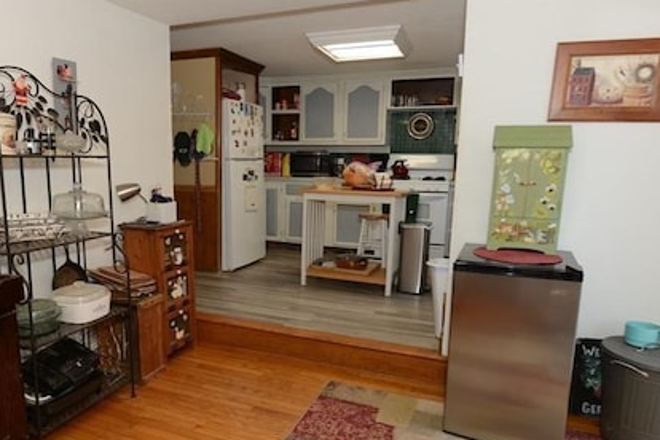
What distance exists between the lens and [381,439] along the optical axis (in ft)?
8.05

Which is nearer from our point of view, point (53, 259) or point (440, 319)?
point (53, 259)

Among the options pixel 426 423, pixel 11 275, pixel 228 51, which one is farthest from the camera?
pixel 228 51

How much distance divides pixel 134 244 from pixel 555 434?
253 centimetres

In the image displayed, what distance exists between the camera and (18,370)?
1.92m

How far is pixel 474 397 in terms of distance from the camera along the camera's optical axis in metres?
2.47

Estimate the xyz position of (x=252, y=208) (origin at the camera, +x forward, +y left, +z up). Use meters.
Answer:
(5.36, 0.85, 0.12)

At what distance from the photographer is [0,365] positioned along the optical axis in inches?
72.3

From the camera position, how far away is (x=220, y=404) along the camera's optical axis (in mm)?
2684

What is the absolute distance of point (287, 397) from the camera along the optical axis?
2.81 metres

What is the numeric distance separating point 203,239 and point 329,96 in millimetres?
2610

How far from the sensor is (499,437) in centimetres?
247

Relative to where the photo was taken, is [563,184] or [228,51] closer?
[563,184]

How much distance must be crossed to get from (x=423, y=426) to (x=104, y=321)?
1.78 metres

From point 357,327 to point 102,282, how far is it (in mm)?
1747

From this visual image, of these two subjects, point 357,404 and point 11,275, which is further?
point 357,404

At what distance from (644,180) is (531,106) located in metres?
0.67

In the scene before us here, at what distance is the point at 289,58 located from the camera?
207 inches

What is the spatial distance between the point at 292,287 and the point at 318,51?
2245 mm

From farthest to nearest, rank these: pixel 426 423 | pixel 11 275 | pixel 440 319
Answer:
pixel 440 319 > pixel 426 423 > pixel 11 275

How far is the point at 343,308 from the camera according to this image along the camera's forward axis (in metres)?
3.99

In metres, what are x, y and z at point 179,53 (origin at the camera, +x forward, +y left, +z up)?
(4.76, 1.45, 1.59)

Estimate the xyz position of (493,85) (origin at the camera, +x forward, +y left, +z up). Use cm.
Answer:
(291, -87, 72)
